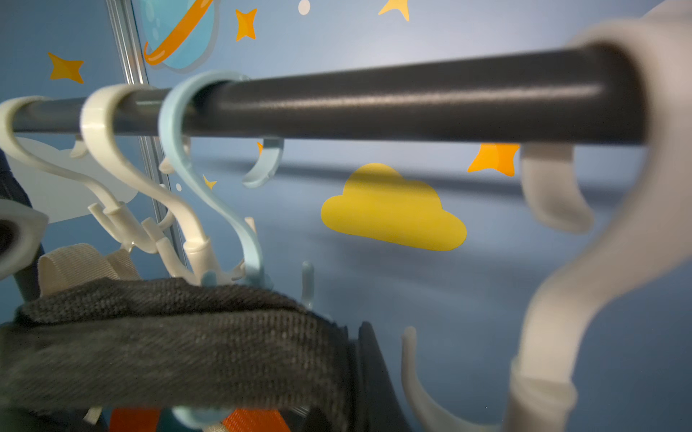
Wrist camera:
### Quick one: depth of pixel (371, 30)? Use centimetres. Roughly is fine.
36 centimetres

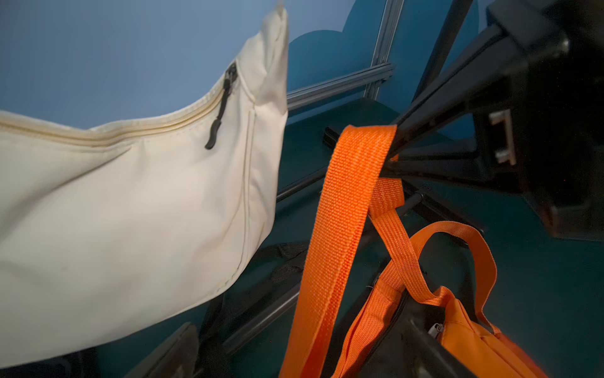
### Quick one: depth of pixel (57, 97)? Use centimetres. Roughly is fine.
31 centimetres

